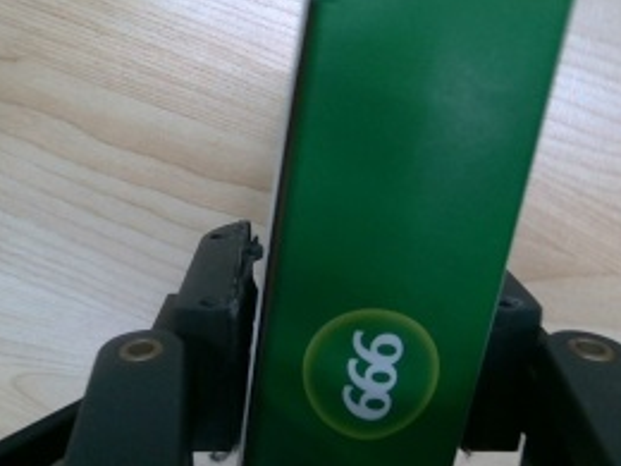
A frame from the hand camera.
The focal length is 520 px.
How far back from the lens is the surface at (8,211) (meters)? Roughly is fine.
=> I'd say 0.20 m.
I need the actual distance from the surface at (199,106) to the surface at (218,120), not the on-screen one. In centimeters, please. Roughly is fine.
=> Roughly 1 cm.
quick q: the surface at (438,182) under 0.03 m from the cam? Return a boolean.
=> False
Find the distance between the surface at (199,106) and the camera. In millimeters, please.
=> The surface at (199,106) sits about 192 mm away.
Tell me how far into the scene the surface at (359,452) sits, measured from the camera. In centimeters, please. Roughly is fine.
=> The depth is 7 cm.
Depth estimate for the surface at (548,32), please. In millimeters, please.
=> It's about 62 mm away.
